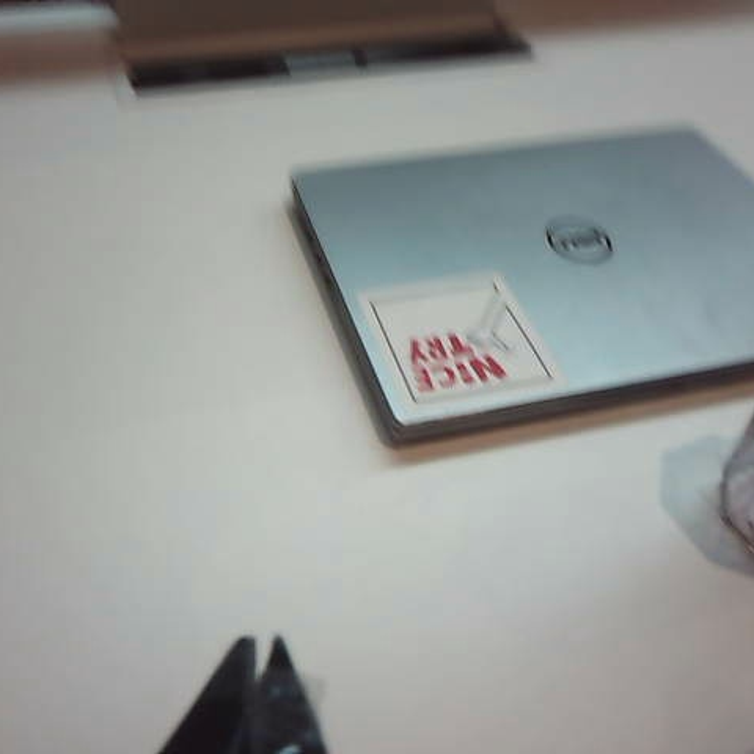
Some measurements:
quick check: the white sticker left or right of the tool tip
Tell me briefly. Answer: Right for the white sticker.
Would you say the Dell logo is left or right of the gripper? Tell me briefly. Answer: That's right.
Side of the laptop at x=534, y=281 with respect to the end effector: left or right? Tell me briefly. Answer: The laptop at x=534, y=281? right.
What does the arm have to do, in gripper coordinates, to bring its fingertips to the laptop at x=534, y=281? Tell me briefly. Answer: Move 12.7 cm right, 7.6 cm down and 33.6 cm forward.
